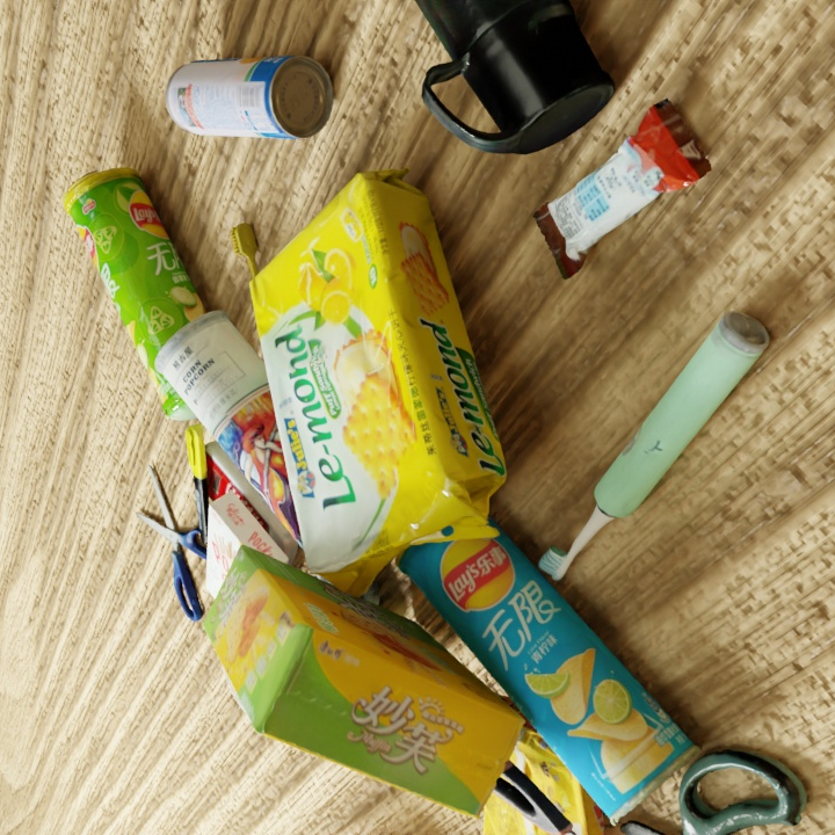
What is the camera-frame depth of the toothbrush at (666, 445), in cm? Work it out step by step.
Edges: (755, 317), (558, 581)
Physical size across the line of sight: about 18.4 cm
Apparent size = sqrt((755 - 558)^2 + (581 - 317)^2) = 329 px
Focal length: about 1060 px
Distance from the camera = focal length * physical size / apparent size = 1060 * 18.4 / 329 = 59.3 cm
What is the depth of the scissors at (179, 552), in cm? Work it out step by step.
Edges: (150, 467), (198, 620)
Physical size across the line of sight: about 16.5 cm
Apparent size = sqrt((198 - 150)^2 + (620 - 467)^2) = 160 px
Distance from the camera = focal length * physical size / apparent size = 1060 * 16.5 / 160 = 109.3 cm
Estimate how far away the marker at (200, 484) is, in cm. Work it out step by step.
Edges: (187, 426), (205, 542)
Physical size across the line of sight: about 10.7 cm
Apparent size = sqrt((205 - 187)^2 + (542 - 426)^2) = 117 px
Distance from the camera = focal length * physical size / apparent size = 1060 * 10.7 / 117 = 96.9 cm
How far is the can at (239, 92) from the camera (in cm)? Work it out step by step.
Edges: (165, 97), (333, 97)
Physical size across the line of sight: about 11.8 cm
Apparent size = 333 - 165 = 168 px
Distance from the camera = focal length * physical size / apparent size = 1060 * 11.8 / 168 = 74.5 cm
